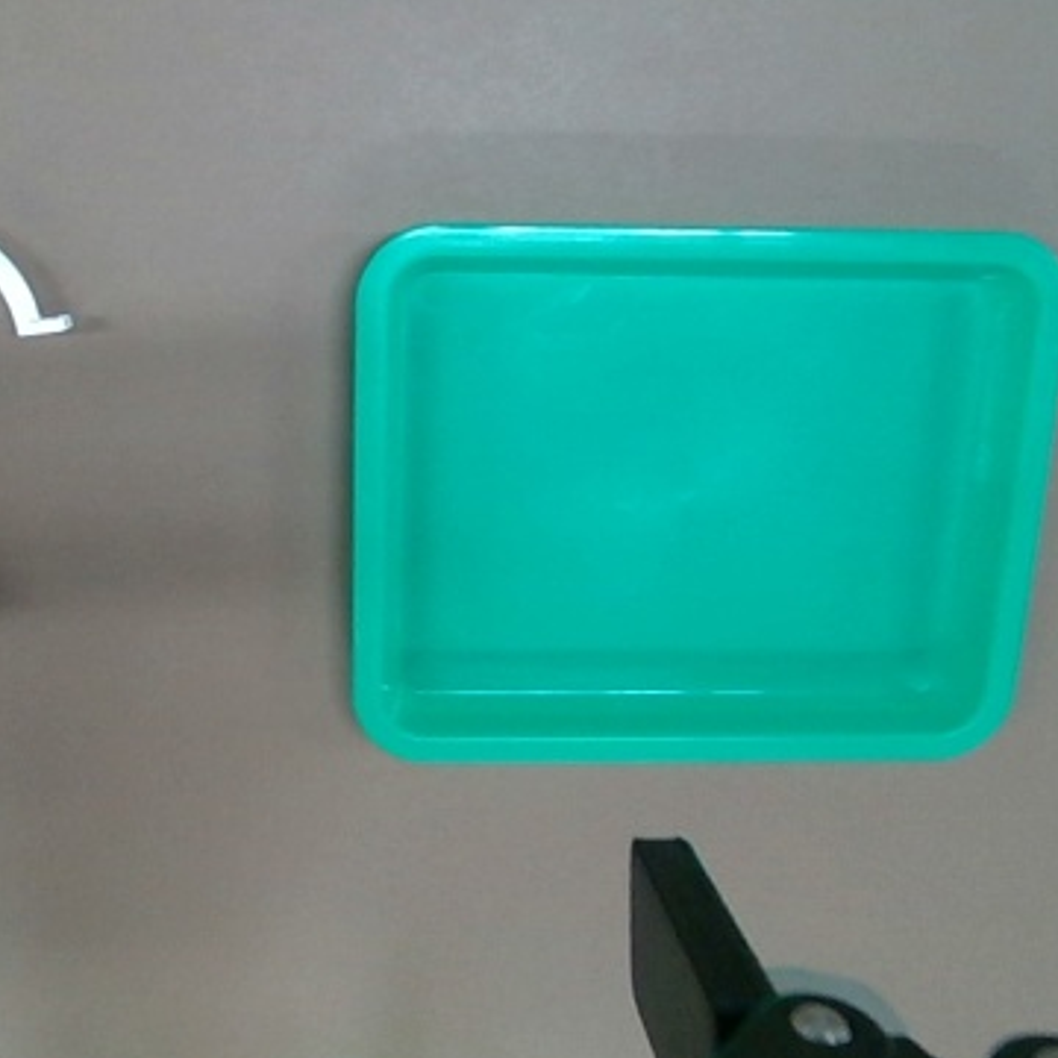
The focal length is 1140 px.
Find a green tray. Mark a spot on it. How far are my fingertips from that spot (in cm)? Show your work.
Where the fingertips would meet: pixel (296, 862), depth ~ 16.4 cm
Green tray: pixel (700, 501), depth ~ 56.6 cm
Ahead = object depth - fingertip depth = 56.6 - 16.4 = 40.2 cm
Right of the fingertips ~ 17.5 cm
Down from the fingertips ~ -3.4 cm
Total distance = sqrt(ahead**2 + right**2 + down**2) = sqrt(40.2**2 + 17.5**2 + (-3.4)**2) = 44.0 cm
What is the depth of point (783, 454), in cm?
56.1
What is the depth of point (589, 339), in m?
0.547
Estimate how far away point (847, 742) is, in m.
0.568
